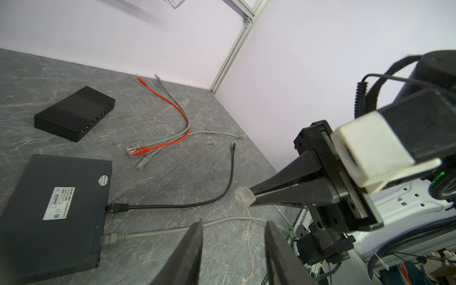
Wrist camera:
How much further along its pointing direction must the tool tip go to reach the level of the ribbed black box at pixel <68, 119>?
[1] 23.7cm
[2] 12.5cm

[1] 23.7cm

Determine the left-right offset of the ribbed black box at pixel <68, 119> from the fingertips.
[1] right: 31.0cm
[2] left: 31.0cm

[2] left: 31.0cm

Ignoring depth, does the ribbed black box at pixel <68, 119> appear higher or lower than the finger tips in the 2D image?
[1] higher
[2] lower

[1] higher

